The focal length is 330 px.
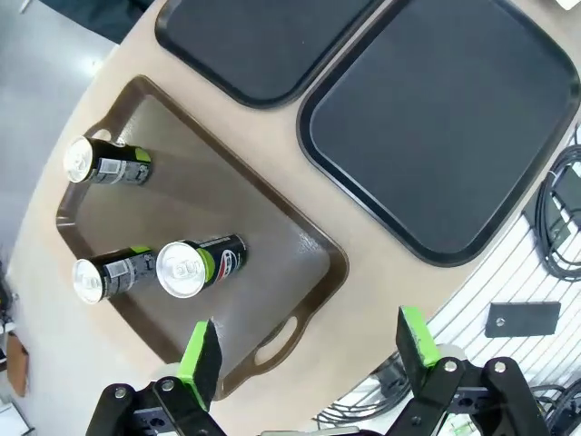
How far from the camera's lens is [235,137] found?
1.283 ft

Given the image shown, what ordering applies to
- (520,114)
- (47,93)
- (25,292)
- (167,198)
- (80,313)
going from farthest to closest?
(47,93) → (25,292) → (80,313) → (167,198) → (520,114)

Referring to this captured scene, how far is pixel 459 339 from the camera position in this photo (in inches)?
20.06

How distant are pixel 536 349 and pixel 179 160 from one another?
706 millimetres

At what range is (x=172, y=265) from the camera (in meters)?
0.289

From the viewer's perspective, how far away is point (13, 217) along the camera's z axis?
1.380 m

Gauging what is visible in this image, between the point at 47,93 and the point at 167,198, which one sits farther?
the point at 47,93

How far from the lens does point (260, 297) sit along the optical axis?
396mm

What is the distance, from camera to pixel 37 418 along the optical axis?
58.2 cm

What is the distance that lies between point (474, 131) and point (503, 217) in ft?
0.351

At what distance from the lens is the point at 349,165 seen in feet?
1.197

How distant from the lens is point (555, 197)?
1.423ft

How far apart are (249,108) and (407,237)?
0.794 feet

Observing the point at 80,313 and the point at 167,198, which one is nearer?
the point at 167,198

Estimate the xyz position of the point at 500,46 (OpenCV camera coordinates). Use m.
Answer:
(0.264, -0.221, 0.310)

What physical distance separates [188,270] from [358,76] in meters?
0.282

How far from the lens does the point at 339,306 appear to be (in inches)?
15.03

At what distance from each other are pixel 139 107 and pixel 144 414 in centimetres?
43.6

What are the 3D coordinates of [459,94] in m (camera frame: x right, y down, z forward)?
(0.198, -0.150, 0.330)

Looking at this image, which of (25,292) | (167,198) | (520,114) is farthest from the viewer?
(25,292)

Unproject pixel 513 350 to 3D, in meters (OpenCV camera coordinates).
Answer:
(0.416, 0.238, 0.483)

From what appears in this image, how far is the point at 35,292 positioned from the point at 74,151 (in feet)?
1.319

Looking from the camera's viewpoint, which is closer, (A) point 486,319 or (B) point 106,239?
(B) point 106,239
